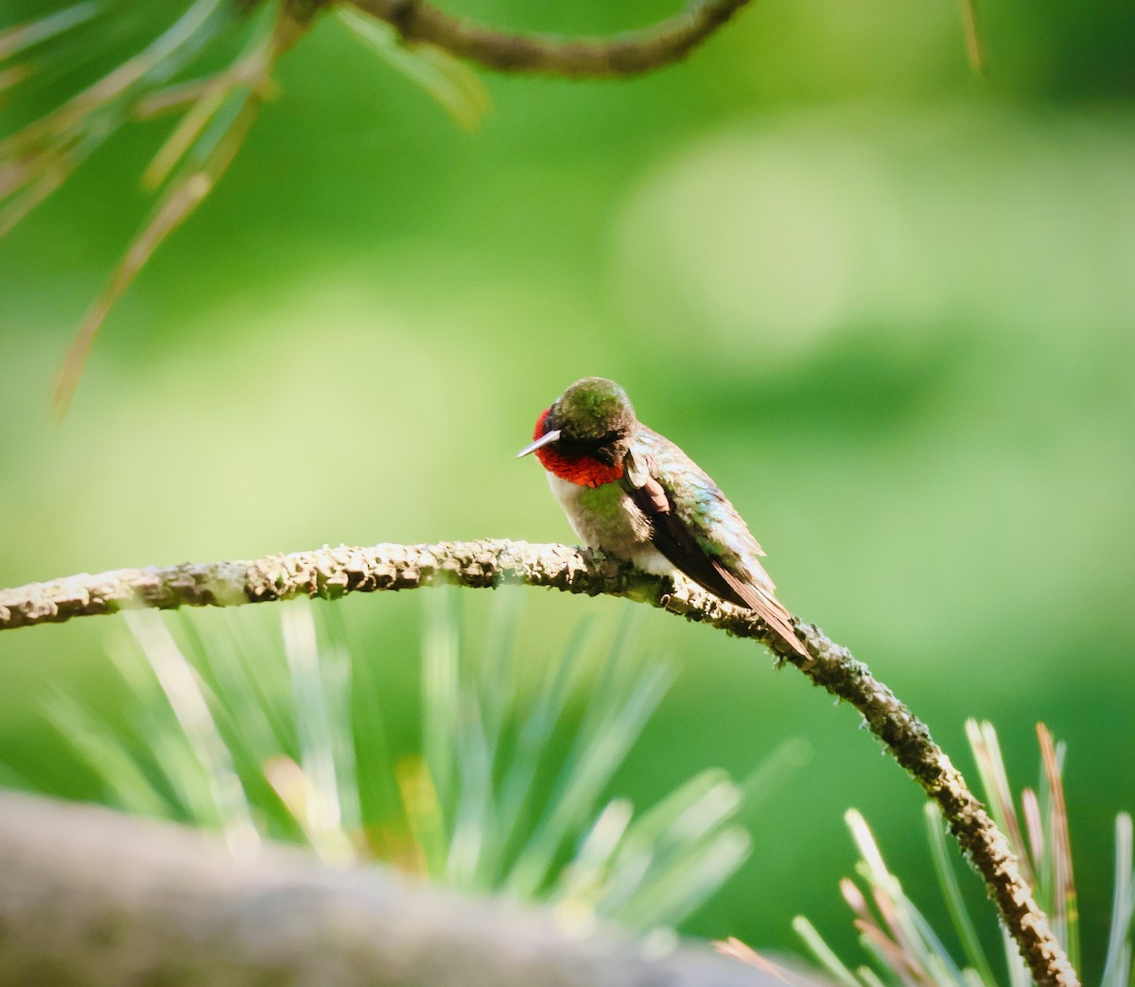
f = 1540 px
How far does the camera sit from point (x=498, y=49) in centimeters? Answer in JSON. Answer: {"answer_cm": 26.4}
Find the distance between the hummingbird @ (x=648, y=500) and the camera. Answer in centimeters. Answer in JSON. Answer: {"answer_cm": 29.1}
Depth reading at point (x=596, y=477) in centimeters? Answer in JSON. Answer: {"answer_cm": 29.3}
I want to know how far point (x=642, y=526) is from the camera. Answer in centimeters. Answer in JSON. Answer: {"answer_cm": 28.6}
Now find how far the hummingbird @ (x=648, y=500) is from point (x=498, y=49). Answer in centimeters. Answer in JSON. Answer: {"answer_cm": 8.6}
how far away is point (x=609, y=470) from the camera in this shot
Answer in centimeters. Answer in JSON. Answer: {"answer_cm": 29.2}
